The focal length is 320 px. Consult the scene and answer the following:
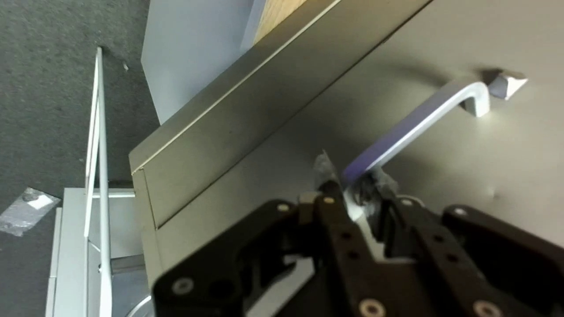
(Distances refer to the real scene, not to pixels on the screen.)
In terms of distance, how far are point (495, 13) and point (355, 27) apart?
0.097 metres

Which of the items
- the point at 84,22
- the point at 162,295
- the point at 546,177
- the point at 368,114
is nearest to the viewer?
the point at 162,295

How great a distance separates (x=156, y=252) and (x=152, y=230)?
0.022 meters

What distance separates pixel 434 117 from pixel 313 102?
10.0cm

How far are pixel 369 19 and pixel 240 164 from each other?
154 mm

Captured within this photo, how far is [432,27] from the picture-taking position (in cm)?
22.3

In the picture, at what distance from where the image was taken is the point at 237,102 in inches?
11.47

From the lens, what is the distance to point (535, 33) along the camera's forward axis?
0.188 m

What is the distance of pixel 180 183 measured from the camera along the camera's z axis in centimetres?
27.2

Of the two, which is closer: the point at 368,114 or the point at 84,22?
the point at 368,114

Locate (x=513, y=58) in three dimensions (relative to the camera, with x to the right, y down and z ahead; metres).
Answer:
(0.132, -0.058, 0.187)

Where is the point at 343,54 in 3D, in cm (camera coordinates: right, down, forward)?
(4.6, -8.2, 25.4)

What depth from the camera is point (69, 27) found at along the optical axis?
1.057 metres

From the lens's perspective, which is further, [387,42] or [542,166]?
[387,42]

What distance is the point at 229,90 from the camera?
12.09 inches

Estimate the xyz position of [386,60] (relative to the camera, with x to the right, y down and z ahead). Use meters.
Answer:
(0.072, -0.070, 0.229)

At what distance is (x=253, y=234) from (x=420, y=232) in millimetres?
52

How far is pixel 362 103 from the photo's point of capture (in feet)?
0.726

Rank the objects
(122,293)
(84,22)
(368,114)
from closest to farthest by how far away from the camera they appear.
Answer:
(368,114) < (122,293) < (84,22)

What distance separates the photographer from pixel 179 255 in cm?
23.1

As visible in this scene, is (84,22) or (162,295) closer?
(162,295)

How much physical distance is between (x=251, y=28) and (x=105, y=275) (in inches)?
12.93

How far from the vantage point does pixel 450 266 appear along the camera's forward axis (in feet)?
0.277
